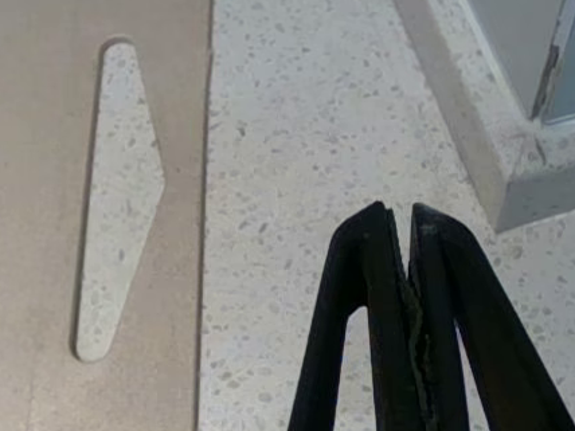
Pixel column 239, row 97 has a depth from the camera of 39.9 centimetres.
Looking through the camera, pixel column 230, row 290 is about 34.8 centimetres away.
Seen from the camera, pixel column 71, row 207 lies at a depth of 37.6 centimetres.
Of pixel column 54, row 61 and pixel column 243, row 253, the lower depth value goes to pixel column 243, row 253.
